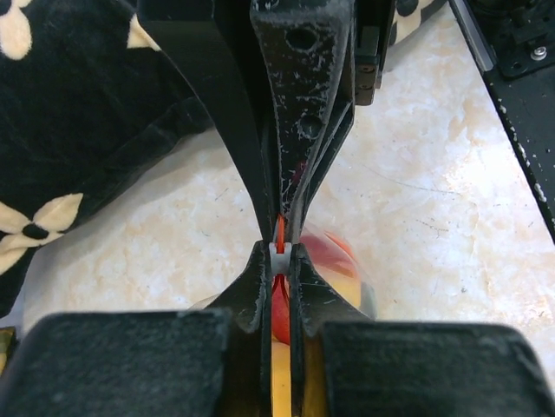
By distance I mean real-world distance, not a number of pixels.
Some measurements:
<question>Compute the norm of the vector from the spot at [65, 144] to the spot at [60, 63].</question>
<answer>about 8.7 centimeters</answer>
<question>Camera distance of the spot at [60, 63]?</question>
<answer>about 33.6 centimeters</answer>
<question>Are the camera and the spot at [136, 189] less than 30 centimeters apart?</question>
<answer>no</answer>
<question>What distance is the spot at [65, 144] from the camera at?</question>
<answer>about 37.7 centimeters</answer>
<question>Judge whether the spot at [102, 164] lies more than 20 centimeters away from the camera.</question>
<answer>yes</answer>
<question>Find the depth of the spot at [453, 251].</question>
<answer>about 33.3 centimeters</answer>
